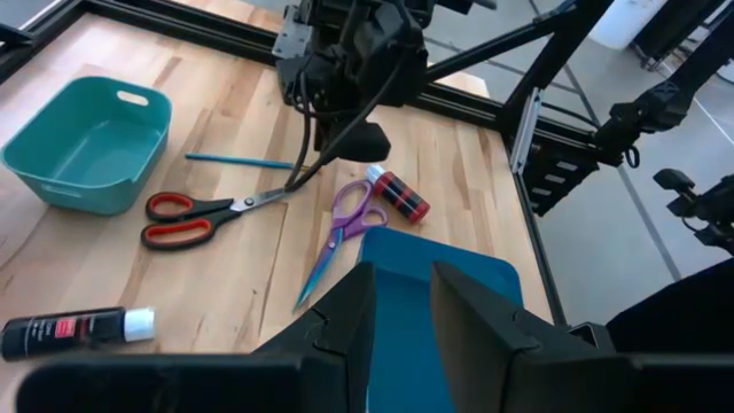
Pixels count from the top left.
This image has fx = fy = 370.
Question: Find the depth of the teal tray at (411, 327). (Unit: metres)
Answer: 0.415 m.

Question: If you measured from the camera, would the point at (166, 141) or the point at (507, 133) be closer?
Answer: The point at (166, 141).

Question: Give an estimate of the distance between the teal tray at (411, 327) and the point at (507, 133). (Unit: metres)
Answer: 0.458 m.

Question: Is the point at (593, 215) nearer the camera than the point at (62, 202), or is it the reverse?
Answer: The point at (62, 202).

